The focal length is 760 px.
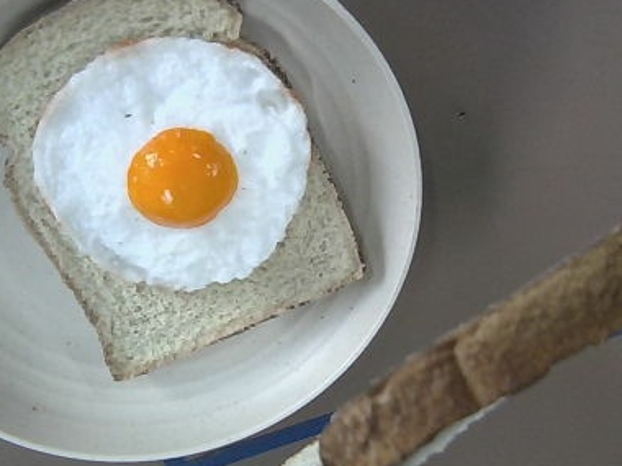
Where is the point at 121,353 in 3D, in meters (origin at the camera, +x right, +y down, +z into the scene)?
(-0.071, 0.046, 0.285)

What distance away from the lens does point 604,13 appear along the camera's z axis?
0.992ft

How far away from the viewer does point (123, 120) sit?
24.5 centimetres

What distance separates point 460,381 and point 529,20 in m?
0.196

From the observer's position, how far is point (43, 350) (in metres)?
0.291

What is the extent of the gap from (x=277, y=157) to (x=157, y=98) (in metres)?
0.045

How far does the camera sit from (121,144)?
24.6 cm

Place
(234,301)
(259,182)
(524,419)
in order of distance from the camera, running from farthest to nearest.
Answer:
(524,419), (234,301), (259,182)

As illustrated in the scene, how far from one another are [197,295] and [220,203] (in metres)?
0.044

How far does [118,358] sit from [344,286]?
9.3 centimetres

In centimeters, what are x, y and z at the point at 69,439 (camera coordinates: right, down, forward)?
(-9.2, 7.9, 28.9)

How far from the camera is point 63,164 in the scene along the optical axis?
24.6cm

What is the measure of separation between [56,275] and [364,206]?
0.391ft

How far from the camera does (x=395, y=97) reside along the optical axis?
263 mm

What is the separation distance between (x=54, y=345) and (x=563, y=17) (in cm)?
23.5

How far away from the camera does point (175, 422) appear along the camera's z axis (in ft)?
0.999

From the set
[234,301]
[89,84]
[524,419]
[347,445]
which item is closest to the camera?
[347,445]

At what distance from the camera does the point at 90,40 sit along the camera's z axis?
239mm

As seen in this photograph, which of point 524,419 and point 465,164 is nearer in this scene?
point 465,164

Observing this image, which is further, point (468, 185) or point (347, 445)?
point (468, 185)

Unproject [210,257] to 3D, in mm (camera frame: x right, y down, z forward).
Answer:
(-36, 9, 268)

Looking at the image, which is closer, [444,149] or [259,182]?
[259,182]

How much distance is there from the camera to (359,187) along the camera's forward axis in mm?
295
